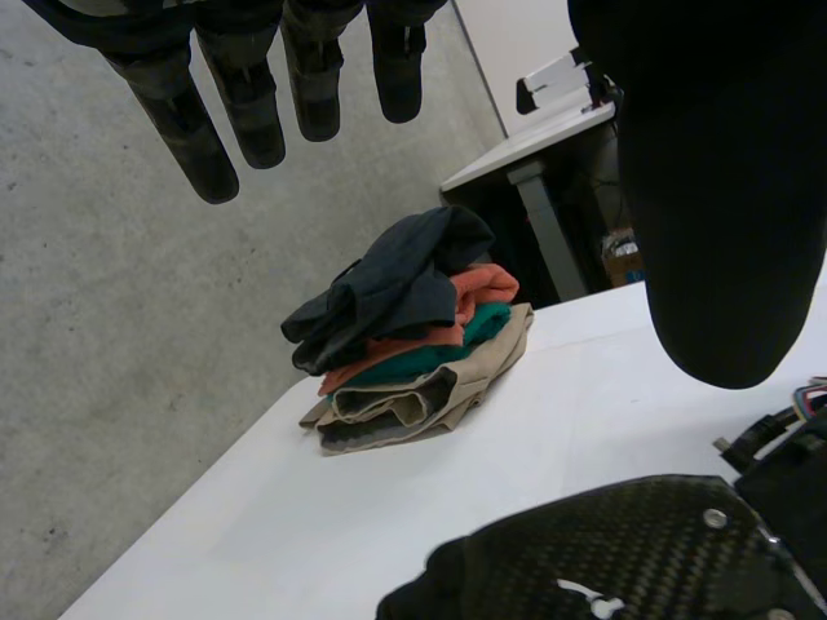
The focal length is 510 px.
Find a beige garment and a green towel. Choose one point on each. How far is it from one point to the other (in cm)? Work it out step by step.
Beige garment: pixel (375, 416), depth ≈ 57.5 cm
Green towel: pixel (406, 367), depth ≈ 53.8 cm
Gap in the image plane ≈ 7.0 cm
Depth gap = 57.5 − 53.8 = 3.7 cm
Total distance = √(gap in the image plane² + depth gap²) = √(7.0² + 3.7²) = 7.9 cm
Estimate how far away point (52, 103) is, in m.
0.68
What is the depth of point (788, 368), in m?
0.38
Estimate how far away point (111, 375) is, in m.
0.66
